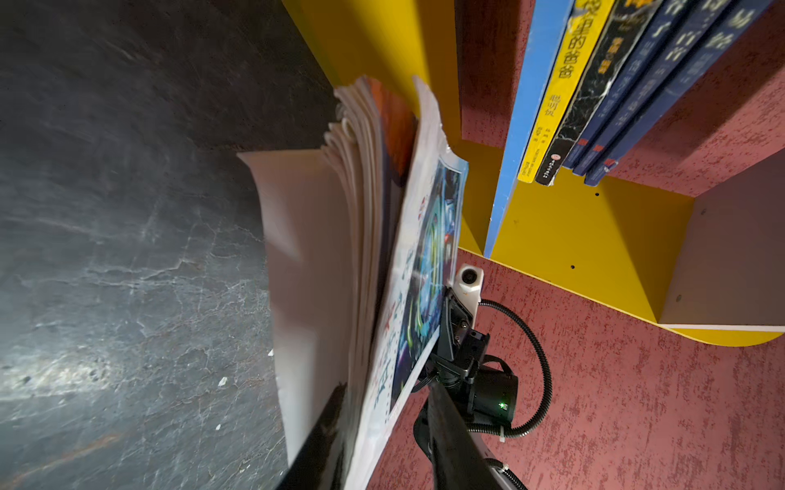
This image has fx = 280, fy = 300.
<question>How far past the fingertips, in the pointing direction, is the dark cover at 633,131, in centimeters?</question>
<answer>9.4 cm forward.</answer>
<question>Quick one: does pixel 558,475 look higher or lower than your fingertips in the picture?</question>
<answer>In the picture, pixel 558,475 appears lower than the fingertips.</answer>
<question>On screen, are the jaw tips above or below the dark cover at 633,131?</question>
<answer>In the photo, the jaw tips are below the dark cover at 633,131.</answer>
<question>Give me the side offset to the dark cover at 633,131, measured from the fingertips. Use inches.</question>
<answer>5.2 in to the right to line up with the dark cover at 633,131.</answer>
